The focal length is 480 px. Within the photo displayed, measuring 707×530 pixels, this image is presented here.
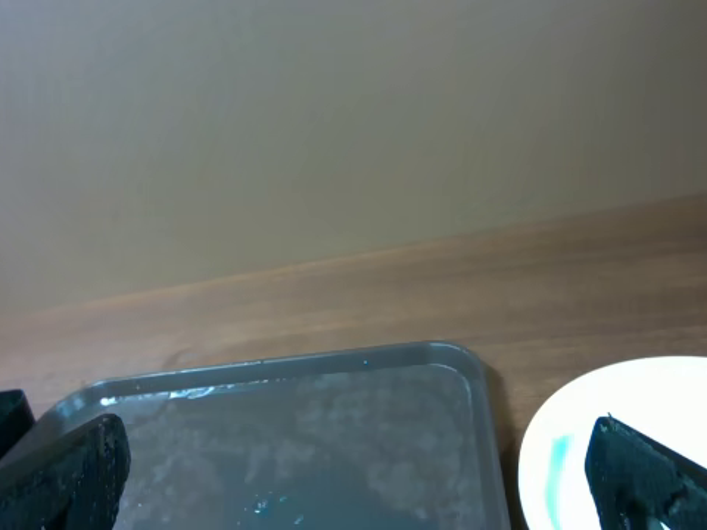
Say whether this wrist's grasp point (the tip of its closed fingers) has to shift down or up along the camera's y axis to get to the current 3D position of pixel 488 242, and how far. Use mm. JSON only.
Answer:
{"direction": "up", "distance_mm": 62}

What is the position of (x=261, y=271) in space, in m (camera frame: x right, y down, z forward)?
(-0.126, 0.009, 0.659)

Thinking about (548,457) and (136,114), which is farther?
(136,114)

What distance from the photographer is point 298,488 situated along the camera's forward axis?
31.2cm

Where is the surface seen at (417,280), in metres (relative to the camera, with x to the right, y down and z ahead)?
(0.071, 0.017, 0.526)

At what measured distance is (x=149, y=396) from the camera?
451mm

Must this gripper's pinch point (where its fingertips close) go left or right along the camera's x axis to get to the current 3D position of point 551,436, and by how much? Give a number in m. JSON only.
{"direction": "right", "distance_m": 0.117}

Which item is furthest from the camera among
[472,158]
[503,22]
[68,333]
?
[68,333]

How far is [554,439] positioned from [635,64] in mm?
414

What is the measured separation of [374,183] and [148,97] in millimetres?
290

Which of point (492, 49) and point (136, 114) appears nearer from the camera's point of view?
point (492, 49)

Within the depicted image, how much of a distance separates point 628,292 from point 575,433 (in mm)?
185

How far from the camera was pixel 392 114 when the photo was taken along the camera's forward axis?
0.543 meters

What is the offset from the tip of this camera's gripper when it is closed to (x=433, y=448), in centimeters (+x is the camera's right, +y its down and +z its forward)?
(5.2, 8.6, 21.9)

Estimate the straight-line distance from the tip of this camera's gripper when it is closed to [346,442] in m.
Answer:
0.258

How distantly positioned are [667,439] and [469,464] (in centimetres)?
11.6

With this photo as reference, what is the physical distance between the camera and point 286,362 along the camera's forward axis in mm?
424

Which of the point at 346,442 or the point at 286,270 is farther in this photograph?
the point at 286,270

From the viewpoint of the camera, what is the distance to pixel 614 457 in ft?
0.279

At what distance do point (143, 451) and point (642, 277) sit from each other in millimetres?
455

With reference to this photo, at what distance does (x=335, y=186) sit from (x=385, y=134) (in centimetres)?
8.9

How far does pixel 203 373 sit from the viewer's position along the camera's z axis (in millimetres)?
445

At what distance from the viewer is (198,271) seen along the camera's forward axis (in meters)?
0.675

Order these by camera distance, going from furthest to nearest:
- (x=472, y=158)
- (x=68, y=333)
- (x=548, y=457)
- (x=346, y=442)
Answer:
(x=68, y=333) → (x=472, y=158) → (x=346, y=442) → (x=548, y=457)

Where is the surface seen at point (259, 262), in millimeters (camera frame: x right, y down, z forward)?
(-128, -3, 656)

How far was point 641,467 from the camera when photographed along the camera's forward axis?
0.077 meters

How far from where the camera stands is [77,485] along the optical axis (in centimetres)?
7.9
